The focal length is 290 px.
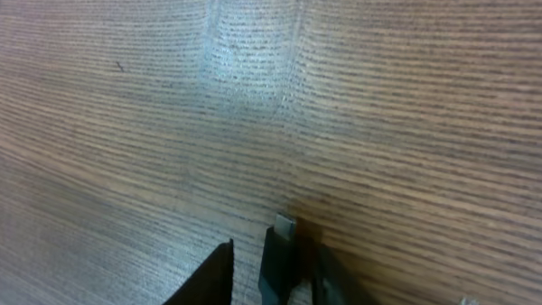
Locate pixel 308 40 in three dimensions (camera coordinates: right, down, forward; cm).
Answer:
(1.3, -3.9, 10.1)

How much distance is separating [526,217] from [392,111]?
4.5 cm

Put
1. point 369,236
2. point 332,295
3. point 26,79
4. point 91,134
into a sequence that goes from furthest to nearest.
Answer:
point 26,79 > point 91,134 > point 369,236 > point 332,295

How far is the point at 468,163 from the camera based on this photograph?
8.2 cm

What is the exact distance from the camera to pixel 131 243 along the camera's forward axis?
135 mm

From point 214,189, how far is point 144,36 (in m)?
0.08

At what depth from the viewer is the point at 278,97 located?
0.11m

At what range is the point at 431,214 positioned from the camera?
0.09 m

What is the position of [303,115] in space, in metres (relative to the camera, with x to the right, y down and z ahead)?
(0.011, -0.013, 0.102)

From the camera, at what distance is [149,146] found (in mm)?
131

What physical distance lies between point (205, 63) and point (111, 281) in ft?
0.37

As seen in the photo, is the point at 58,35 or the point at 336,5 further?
the point at 58,35

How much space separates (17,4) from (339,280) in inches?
9.02

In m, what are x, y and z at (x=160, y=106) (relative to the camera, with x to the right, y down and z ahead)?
(-0.048, -0.020, 0.128)

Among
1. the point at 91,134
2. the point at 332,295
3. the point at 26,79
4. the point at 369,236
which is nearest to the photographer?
the point at 332,295

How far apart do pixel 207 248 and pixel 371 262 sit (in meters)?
0.06

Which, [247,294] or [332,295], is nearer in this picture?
[332,295]

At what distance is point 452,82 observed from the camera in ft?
0.28

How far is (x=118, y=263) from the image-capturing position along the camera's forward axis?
0.454ft

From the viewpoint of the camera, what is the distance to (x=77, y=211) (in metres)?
0.15

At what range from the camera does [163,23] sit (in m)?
0.13

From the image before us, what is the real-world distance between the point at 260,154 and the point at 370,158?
39 millimetres

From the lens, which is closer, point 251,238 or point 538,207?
point 538,207
